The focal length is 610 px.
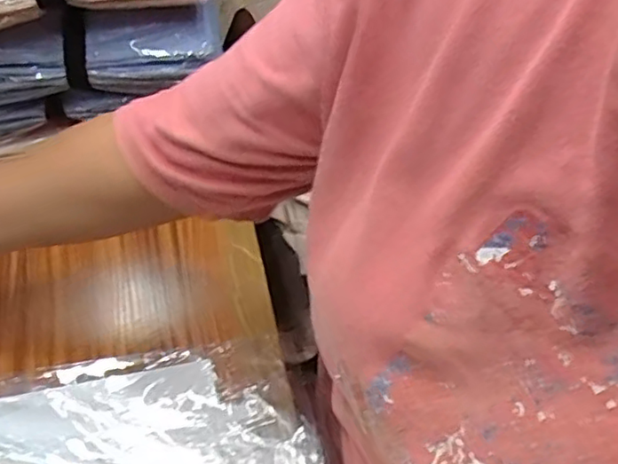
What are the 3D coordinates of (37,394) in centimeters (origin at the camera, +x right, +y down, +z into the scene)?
(-22.5, 13.5, 48.3)

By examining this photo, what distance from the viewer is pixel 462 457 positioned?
0.253m

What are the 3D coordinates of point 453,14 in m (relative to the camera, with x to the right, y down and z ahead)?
(0.049, -0.077, 0.222)

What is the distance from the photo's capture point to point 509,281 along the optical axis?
232mm

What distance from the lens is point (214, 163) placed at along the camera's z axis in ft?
1.121

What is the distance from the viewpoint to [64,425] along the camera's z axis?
470 millimetres

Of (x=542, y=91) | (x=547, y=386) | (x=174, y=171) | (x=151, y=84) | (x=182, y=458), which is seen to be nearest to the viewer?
(x=542, y=91)

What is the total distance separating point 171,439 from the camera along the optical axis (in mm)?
473

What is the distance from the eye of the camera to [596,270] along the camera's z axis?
8.09 inches

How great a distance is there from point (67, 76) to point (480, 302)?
0.421 metres

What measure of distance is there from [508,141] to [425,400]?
0.374ft

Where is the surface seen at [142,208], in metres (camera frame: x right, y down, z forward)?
(-0.112, -0.015, 0.395)

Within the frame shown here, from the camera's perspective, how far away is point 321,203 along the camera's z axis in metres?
0.314

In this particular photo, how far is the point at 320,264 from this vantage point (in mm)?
315

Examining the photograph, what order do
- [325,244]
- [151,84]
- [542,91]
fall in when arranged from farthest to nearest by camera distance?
[151,84] > [325,244] > [542,91]

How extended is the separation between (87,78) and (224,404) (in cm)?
31.0

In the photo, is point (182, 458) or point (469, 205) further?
point (182, 458)

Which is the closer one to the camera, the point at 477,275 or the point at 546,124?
the point at 546,124

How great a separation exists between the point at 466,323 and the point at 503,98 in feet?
0.282

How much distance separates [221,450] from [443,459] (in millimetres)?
258

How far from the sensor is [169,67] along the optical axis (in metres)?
0.522

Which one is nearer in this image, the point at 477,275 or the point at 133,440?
the point at 477,275

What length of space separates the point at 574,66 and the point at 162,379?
411 millimetres
